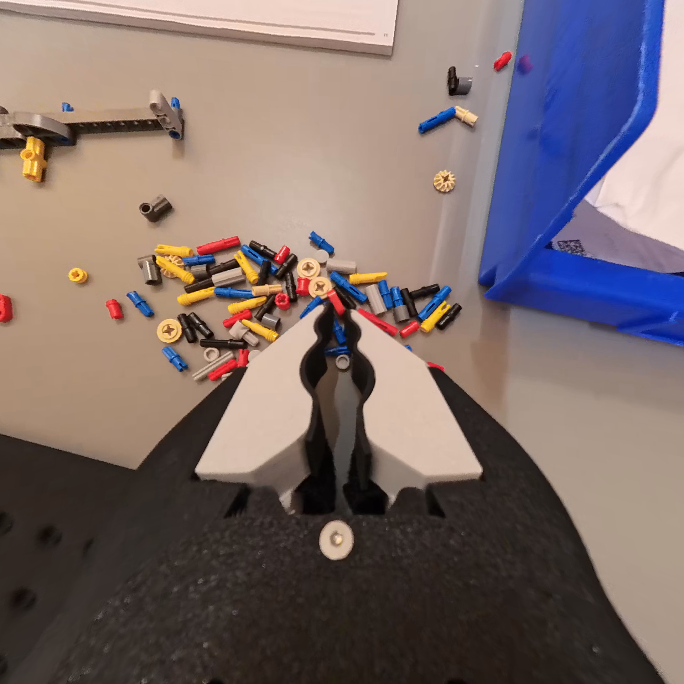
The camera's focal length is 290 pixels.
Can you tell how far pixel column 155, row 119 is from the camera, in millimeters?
Its depth is about 168 millimeters.
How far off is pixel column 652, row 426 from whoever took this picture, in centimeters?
Estimated at 14.9 centimeters.
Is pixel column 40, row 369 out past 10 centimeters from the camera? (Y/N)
Y
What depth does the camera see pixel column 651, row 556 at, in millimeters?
Roughly 139 millimeters from the viewpoint.
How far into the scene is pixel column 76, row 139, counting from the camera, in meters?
Around 0.173 meters.
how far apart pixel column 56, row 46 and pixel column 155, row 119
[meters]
0.095 meters or so.
